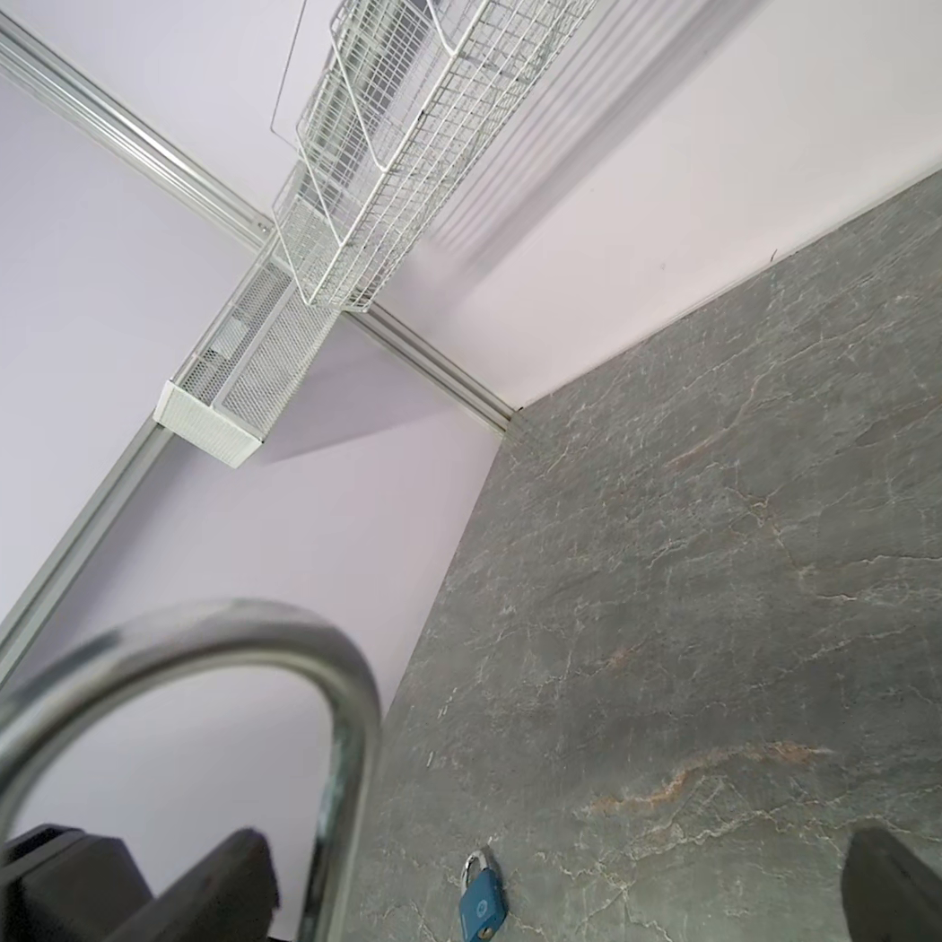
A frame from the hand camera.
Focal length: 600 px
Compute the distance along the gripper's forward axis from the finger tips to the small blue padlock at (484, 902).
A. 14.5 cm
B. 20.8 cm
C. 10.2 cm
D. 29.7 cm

B

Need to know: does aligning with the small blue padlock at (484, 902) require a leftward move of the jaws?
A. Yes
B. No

A

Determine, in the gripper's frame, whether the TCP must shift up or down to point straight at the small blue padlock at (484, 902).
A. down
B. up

A

